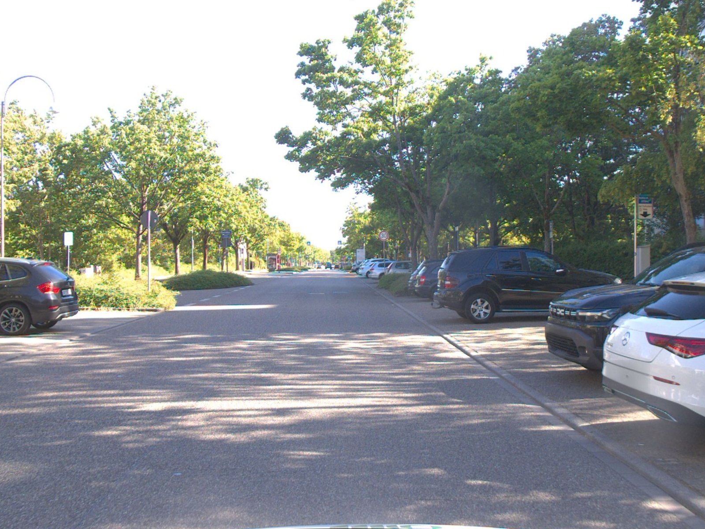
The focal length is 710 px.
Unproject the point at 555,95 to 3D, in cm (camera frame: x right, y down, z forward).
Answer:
(497, -393, 1738)

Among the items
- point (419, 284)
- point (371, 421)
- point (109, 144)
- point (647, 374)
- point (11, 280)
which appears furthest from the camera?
point (109, 144)

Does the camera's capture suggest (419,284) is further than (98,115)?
No

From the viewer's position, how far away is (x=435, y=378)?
930 cm

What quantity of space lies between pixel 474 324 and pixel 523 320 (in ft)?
4.20

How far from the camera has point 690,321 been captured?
5442 mm

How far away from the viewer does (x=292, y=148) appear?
1213 inches

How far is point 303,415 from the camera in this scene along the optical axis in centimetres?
716

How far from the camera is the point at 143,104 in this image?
1639 inches

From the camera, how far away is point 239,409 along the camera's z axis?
7288 millimetres

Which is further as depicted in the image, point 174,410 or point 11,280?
point 11,280

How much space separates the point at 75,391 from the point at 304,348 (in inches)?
187

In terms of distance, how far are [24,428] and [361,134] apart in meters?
25.1

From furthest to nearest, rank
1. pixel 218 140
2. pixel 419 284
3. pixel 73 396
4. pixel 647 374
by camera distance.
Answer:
1. pixel 218 140
2. pixel 419 284
3. pixel 73 396
4. pixel 647 374

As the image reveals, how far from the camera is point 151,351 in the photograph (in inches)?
473

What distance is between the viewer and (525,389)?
8.63 meters

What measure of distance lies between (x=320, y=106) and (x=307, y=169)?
3.07m

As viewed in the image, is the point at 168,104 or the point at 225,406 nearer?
the point at 225,406

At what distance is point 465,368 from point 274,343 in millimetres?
4257

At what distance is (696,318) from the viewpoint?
17.8 ft

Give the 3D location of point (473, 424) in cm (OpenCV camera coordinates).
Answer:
(114, 144, 675)

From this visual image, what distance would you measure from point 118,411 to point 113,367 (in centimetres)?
328

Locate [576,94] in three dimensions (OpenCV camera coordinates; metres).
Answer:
(5.44, -3.94, 17.33)
